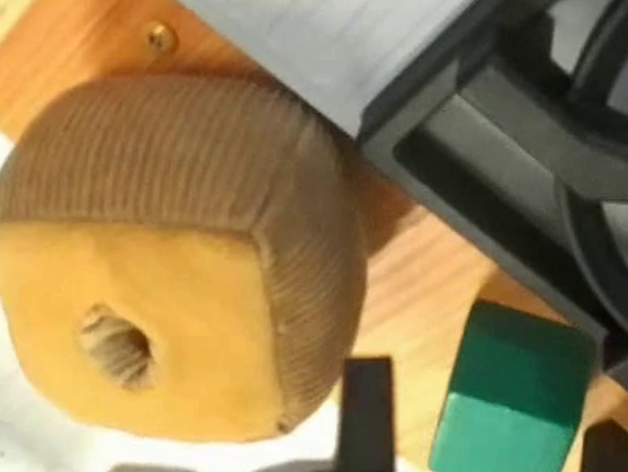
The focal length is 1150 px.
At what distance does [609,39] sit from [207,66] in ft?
0.287

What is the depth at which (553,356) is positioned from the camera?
23.5 centimetres

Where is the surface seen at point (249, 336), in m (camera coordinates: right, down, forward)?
(-0.011, 0.018, 0.203)

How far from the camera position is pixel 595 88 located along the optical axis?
0.177 meters

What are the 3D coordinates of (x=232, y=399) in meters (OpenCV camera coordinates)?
(-0.015, 0.030, 0.212)

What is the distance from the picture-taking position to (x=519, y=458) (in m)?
0.234

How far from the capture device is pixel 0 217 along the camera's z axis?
205 millimetres

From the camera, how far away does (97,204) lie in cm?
19.8

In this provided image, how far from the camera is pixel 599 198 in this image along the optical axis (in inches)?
7.19

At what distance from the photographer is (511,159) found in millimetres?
198

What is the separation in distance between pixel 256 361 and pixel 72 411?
0.044 metres

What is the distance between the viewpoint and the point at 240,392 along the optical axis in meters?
0.211

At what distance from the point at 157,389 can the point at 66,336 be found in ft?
0.062

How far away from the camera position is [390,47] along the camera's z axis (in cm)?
20.0

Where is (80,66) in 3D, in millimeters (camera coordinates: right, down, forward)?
(-48, -35, 245)

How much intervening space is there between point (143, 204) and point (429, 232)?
0.071 meters

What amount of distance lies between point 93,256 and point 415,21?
0.068 meters
